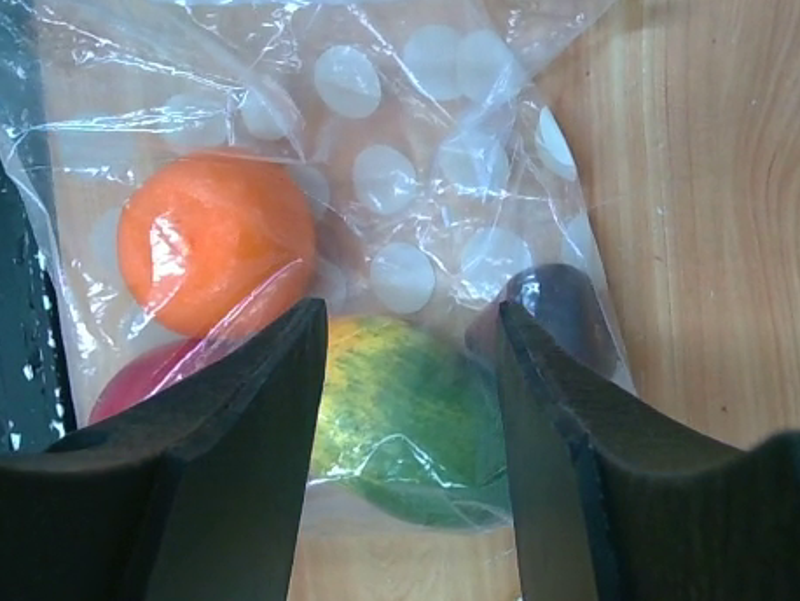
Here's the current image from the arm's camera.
(1) If the camera were level and pointing due south, would the orange fruit @ (217, 234) be toward the east or west?
A) west B) east
Solution: B
(2) If this photo were mirrored left to right, would the part of the bag @ (252, 72) end up on the left half?
A) no B) yes
Solution: A
(3) To set a cup down right next to the orange fruit @ (217, 234), which side of the image should it go on, left or right?
A) right B) left
Solution: B
